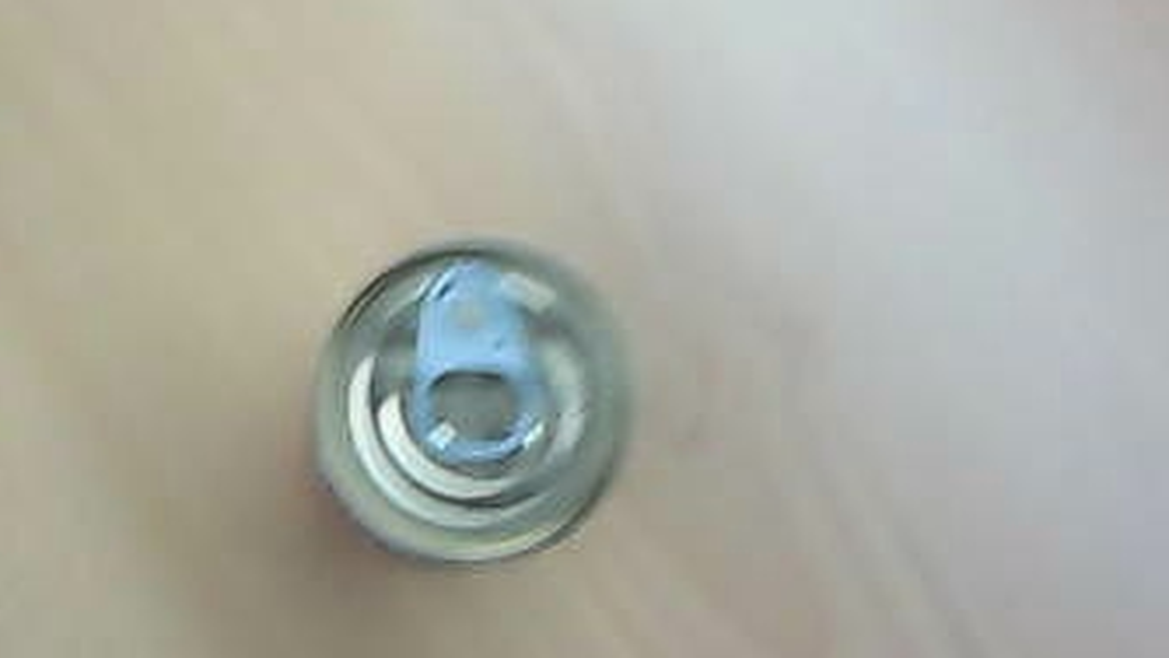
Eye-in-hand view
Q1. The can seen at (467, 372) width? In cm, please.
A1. 5.4 cm

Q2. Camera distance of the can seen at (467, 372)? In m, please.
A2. 0.273 m

